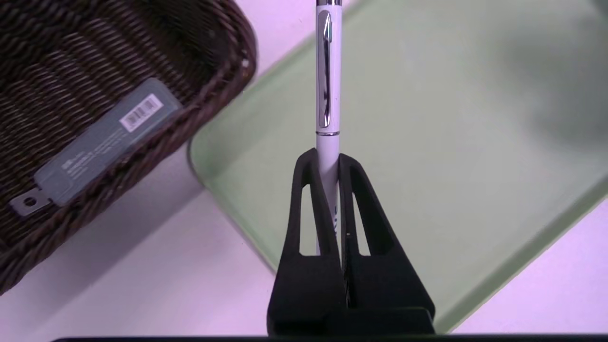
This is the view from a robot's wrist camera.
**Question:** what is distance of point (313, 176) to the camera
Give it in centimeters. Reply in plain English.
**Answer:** In this image, the depth of point (313, 176) is roughly 10.0 cm.

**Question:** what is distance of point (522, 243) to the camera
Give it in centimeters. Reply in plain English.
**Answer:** In this image, the depth of point (522, 243) is roughly 26.4 cm.

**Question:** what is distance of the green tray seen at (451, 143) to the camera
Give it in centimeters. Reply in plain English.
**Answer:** In this image, the depth of the green tray seen at (451, 143) is roughly 27.0 cm.

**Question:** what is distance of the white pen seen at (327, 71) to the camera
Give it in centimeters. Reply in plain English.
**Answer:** In this image, the depth of the white pen seen at (327, 71) is roughly 9.6 cm.

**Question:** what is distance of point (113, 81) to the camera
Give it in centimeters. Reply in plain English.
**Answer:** In this image, the depth of point (113, 81) is roughly 26.8 cm.

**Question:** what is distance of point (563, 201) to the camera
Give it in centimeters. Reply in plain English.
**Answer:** In this image, the depth of point (563, 201) is roughly 26.7 cm.

